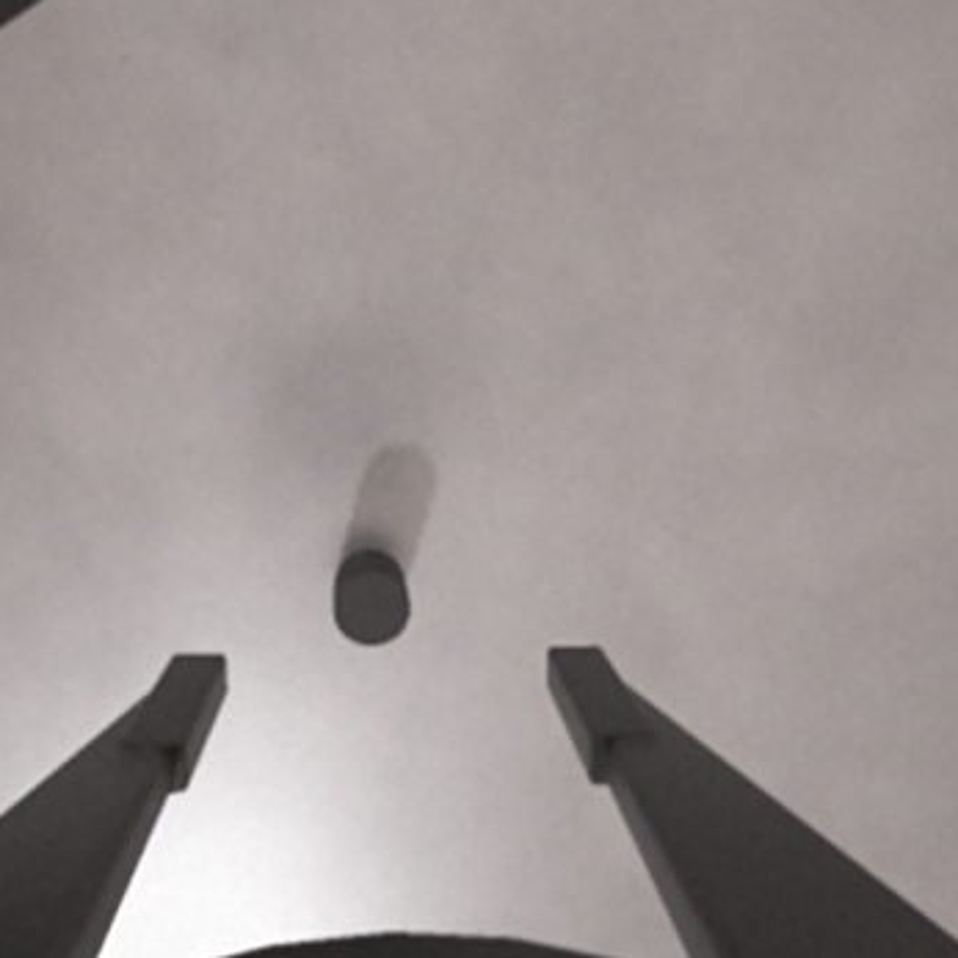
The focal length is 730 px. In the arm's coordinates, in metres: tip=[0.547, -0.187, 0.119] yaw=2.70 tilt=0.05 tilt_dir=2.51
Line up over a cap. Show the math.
Cap: at (371, 597)
Going straight down, the gripper lands at: (368, 506)
Offset right in the image ≈ 0.000 m
Offset up in the image ≈ -0.022 m
Image right, in the arm's axes = (cos(yaw), sin(yaw)) = (cos(2.70), sin(2.70)) = (-0.904, 0.427)
Image up, in the arm's axes = (-sin(yaw), cos(yaw)) = (-0.427, -0.904)
Move = offset right · image right + offset up · image up = 0.000 · (-0.904, 0.427) + (-0.022) · (-0.427, -0.904) = (0.009, 0.020) m
Goal = tip + move = (0.547, -0.187) + (0.009, 0.020) = (0.556, -0.167) m
Distance to move = √(0.009² + 0.020²) = 0.022 m
Lined up to begin with (within 0.02 m)? 0.022 ≥ 0.02, so no
